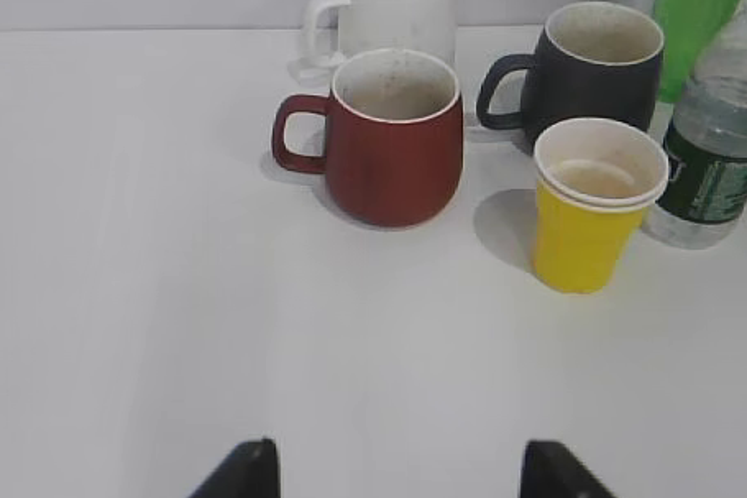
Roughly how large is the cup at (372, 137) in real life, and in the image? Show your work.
Real size: about 12.4 cm
Opposite edges: (271, 137), (462, 137)
Apparent size = 462 - 271 = 191 px
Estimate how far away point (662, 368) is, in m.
0.44
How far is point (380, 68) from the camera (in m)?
0.50
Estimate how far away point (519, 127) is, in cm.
57.4
